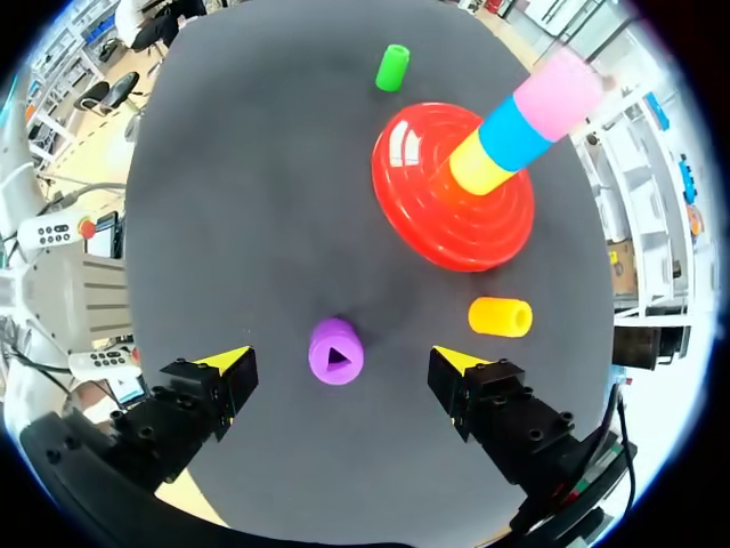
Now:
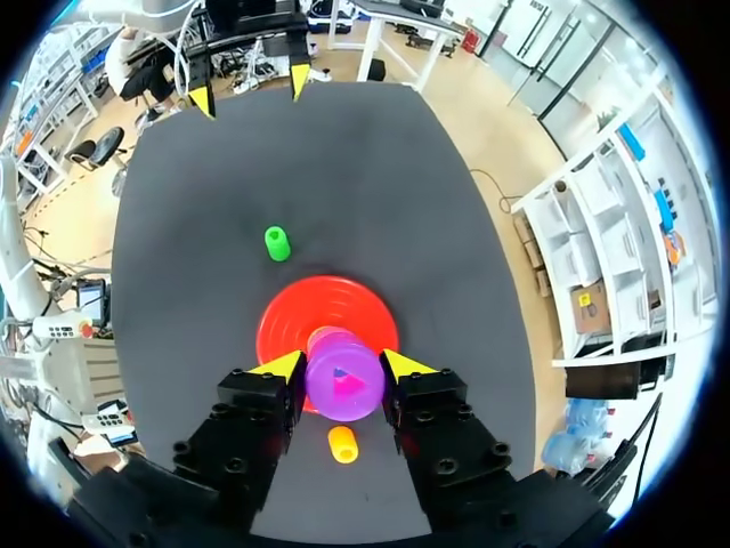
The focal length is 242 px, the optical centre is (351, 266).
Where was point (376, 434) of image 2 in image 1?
hidden
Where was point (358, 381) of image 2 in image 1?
moved
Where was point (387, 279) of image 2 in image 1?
hidden
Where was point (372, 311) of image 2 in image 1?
hidden
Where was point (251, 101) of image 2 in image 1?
out of view
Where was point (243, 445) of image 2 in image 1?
on the gripper
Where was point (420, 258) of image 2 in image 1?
hidden
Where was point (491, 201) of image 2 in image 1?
hidden
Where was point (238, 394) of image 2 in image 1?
on the gripper
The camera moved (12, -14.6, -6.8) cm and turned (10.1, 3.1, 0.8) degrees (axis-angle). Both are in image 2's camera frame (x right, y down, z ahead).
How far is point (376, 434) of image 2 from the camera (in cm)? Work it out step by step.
Same point in image 1: hidden, so can't triangulate
Estimated depth: about 26.2 cm
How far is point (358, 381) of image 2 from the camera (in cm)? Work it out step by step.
Same point in image 1: it moved, so can't triangulate
Estimated depth: about 7.7 cm
